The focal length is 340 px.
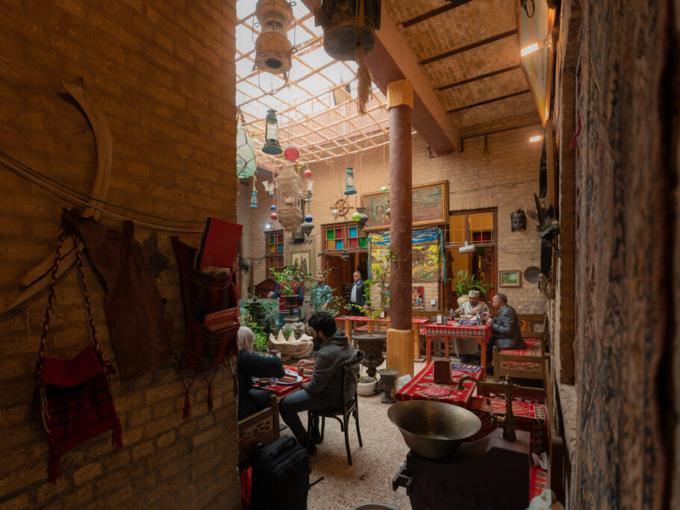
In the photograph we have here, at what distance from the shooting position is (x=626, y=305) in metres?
0.49

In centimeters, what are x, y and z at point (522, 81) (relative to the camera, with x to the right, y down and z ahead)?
(346, -329, 657)

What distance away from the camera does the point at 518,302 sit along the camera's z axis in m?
7.58

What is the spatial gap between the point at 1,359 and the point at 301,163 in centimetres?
955

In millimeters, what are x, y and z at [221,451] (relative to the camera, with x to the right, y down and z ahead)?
(-863, 1424, 2482)

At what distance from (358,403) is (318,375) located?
1.69 metres

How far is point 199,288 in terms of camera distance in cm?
228

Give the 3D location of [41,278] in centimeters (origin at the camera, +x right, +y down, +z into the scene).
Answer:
(-140, 11, 159)

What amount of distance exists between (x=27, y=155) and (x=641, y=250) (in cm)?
219

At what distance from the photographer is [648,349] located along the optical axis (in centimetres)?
40

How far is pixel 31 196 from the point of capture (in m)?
1.58

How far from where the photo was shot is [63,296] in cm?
168

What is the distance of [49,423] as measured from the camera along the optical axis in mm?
1574

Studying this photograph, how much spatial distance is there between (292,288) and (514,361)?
6.66 metres

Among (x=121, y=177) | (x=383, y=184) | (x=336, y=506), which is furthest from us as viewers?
(x=383, y=184)

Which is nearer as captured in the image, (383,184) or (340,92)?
(340,92)

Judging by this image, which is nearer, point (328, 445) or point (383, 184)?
point (328, 445)

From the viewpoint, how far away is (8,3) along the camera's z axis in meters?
1.51

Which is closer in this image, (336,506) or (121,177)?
(121,177)

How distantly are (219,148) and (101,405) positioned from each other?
1795 millimetres

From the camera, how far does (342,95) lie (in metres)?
7.30

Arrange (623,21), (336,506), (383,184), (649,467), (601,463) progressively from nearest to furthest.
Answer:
(649,467) → (623,21) → (601,463) → (336,506) → (383,184)

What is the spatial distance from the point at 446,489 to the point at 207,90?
121 inches
